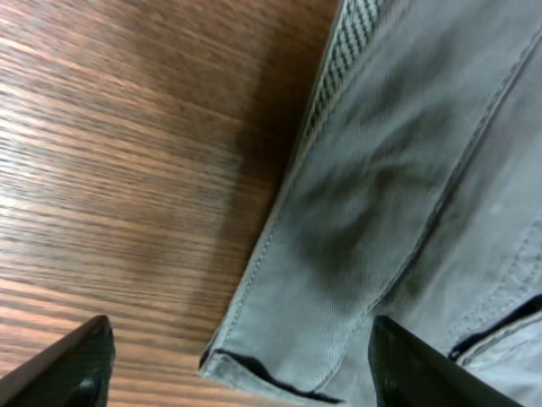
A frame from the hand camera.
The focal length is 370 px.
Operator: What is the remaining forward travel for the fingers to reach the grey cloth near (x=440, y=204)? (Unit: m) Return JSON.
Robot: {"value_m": 0.029}
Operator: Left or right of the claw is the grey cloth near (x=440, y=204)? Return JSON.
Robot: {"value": "right"}
